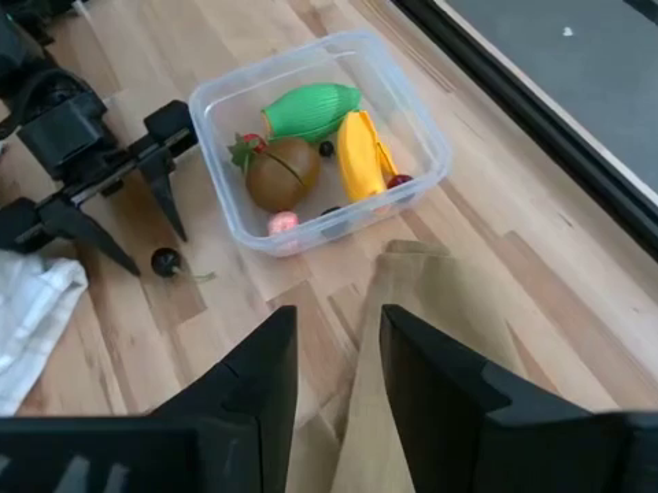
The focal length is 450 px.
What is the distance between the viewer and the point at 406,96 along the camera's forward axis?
13.94 inches

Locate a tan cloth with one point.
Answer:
[431, 315]

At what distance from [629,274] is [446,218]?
0.467 ft

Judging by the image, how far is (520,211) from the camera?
0.378m

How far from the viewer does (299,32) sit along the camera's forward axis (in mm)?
482

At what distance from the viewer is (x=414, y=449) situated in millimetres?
84

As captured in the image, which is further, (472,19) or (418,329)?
(472,19)

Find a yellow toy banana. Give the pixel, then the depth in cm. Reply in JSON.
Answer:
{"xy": [362, 155], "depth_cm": 36.4}

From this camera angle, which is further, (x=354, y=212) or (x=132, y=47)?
(x=132, y=47)

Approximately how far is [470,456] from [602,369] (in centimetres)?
31.8

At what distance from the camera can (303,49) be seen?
39.3cm

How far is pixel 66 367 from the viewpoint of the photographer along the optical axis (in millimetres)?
345

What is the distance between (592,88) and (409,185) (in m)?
1.483

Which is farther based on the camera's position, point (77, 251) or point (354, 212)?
point (77, 251)

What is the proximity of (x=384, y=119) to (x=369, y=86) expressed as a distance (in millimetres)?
34

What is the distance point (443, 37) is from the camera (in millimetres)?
448

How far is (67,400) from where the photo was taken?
0.334 meters

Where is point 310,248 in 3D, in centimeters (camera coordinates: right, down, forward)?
(-1.6, 0.2, 37.5)

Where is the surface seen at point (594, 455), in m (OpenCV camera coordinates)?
(0.023, 0.018, 0.040)
